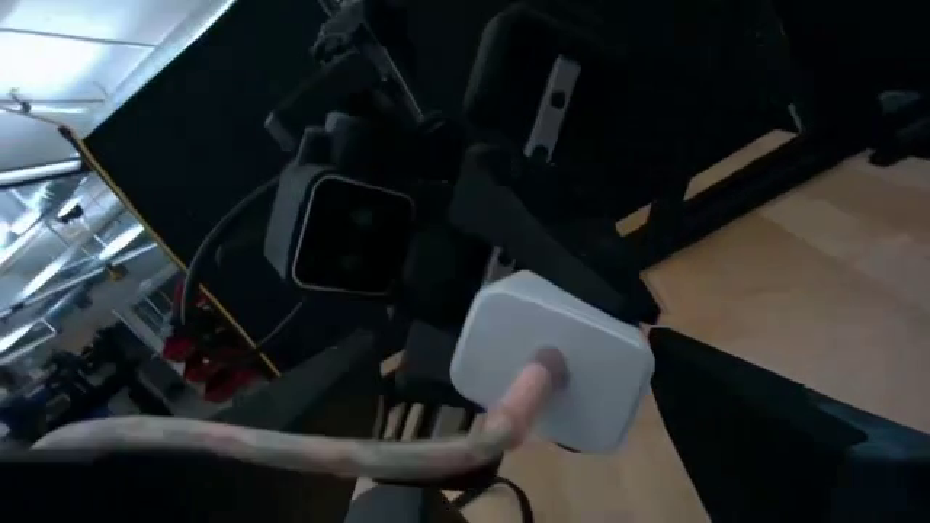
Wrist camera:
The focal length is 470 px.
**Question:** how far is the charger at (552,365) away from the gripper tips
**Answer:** 0.5in

